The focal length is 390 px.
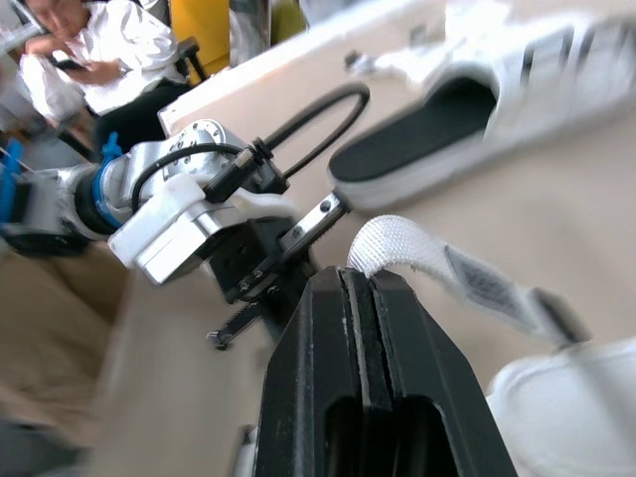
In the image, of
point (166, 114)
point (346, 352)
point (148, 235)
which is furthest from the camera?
point (166, 114)

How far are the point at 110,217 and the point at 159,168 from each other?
95mm

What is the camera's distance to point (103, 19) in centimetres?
134.5

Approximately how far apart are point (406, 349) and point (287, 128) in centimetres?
14.0

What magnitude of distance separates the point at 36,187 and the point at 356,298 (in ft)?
1.154

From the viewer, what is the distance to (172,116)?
0.702 m

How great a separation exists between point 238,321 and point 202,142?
0.117m

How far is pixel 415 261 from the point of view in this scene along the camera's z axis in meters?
0.096

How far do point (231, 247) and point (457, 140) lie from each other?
0.178 meters

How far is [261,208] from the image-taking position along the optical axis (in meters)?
0.206

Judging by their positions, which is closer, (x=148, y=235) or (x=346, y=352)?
(x=346, y=352)

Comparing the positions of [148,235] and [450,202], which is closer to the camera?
[148,235]

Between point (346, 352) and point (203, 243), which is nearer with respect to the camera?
point (346, 352)

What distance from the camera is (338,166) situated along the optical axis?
315 mm

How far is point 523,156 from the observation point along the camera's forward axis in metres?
0.280

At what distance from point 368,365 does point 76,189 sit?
1.102 ft

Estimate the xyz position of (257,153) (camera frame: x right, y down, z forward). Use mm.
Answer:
(-26, -37, 171)

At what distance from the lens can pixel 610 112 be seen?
26.6 cm

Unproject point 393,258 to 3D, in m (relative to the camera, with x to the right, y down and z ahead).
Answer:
(0.017, 0.005, 0.091)

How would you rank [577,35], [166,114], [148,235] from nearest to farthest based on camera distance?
[148,235] < [577,35] < [166,114]

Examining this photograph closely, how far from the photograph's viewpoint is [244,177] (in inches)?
6.81

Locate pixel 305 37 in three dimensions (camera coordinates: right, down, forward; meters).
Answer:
(-0.021, -0.354, 0.685)

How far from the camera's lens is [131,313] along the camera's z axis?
1.202 feet
